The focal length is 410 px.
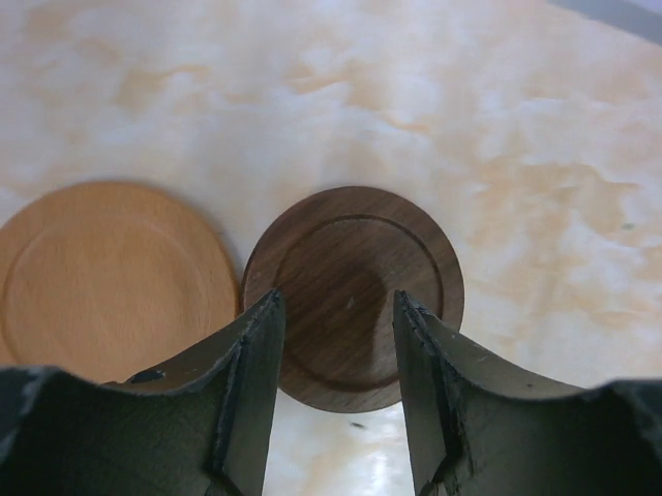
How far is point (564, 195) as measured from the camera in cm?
17.9

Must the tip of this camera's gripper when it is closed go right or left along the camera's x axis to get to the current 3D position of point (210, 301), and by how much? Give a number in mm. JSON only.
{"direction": "left", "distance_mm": 49}

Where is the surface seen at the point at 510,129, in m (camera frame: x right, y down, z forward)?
(0.076, -0.052, 0.174)

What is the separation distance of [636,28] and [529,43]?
55 mm

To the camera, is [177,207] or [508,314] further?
[508,314]

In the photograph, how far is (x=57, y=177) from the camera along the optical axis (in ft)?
0.477

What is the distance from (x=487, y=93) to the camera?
17.2 cm

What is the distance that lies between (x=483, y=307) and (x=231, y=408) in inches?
5.04

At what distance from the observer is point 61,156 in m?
0.145

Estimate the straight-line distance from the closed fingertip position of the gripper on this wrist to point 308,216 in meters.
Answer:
0.033

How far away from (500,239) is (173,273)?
13.5 centimetres

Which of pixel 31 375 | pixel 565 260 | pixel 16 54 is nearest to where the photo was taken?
pixel 31 375

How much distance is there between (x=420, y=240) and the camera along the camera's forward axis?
0.515 ft

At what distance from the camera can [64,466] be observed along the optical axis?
3.7 cm

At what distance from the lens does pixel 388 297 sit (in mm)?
160

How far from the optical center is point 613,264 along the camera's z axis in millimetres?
184

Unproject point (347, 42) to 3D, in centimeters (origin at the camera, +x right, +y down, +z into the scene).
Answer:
(0.4, -8.3, 16.1)

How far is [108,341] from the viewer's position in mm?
149

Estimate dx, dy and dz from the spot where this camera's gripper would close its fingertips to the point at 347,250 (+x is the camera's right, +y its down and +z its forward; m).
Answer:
(0.003, -0.018, 0.005)

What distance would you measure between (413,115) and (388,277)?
0.068 metres

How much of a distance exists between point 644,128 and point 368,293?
15.2 centimetres

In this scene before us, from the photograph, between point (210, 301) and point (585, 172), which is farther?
point (585, 172)

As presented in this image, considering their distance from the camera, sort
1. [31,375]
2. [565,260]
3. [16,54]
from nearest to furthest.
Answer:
[31,375] < [16,54] < [565,260]

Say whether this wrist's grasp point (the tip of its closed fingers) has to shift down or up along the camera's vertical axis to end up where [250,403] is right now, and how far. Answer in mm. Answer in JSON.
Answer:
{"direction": "down", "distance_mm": 18}

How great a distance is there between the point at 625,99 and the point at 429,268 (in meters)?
0.125

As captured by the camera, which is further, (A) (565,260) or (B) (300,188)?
(A) (565,260)

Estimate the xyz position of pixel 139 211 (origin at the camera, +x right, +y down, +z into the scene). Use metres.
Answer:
(-0.073, -0.014, 0.149)
